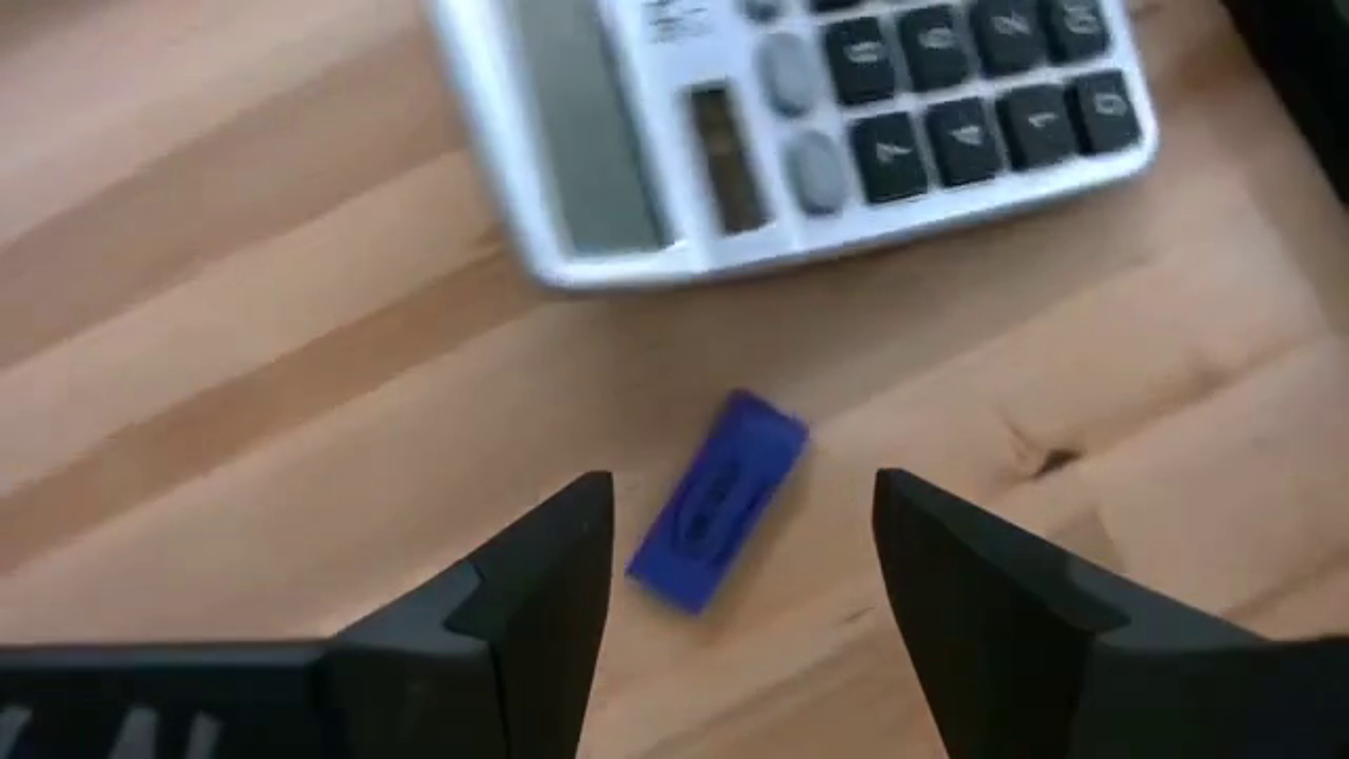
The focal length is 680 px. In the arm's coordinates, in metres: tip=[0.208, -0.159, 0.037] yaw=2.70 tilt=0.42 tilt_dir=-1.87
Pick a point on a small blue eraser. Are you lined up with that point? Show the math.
Small blue eraser: pixel (717, 500)
Where the gripper would land: (748, 472)
Gap right in the image ≈ -0.007 m
Gap up in the image ≈ -0.007 m
Image right, in the arm's axes = (cos(yaw), sin(yaw)) = (cos(2.70), sin(2.70)) = (-0.904, 0.427)
Image up, in the arm's axes = (-sin(yaw), cos(yaw)) = (-0.427, -0.904)
Move = gap right · image right + gap up · image up = -0.007 · (-0.904, 0.427) + (-0.007) · (-0.427, -0.904) = (0.009, 0.003) m
Target = tip + move = (0.208, -0.159) + (0.009, 0.003) = (0.217, -0.156) m
Distance to move = √(0.009² + 0.003²) = 0.009 m
Lined up (within 0.02 m)? 0.009 < 0.02, so yes
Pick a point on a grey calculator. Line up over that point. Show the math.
Grey calculator: pixel (791, 117)
Where the gripper would land: (748, 472)
Gap right in the image ≈ 0.009 m
Gap up in the image ≈ 0.073 m
Image right, in the arm's axes = (cos(yaw), sin(yaw)) = (cos(2.70), sin(2.70)) = (-0.904, 0.427)
Image up, in the arm's axes = (-sin(yaw), cos(yaw)) = (-0.427, -0.904)
Move = gap right · image right + gap up · image up = 0.009 · (-0.904, 0.427) + 0.073 · (-0.427, -0.904) = (-0.039, -0.062) m
Target = tip + move = (0.208, -0.159) + (-0.039, -0.062) = (0.169, -0.221) m
Distance to move = √((-0.039)² + (-0.062)²) = 0.073 m
Lined up before the move (within 0.02 m)? 0.073 ≥ 0.02, so no
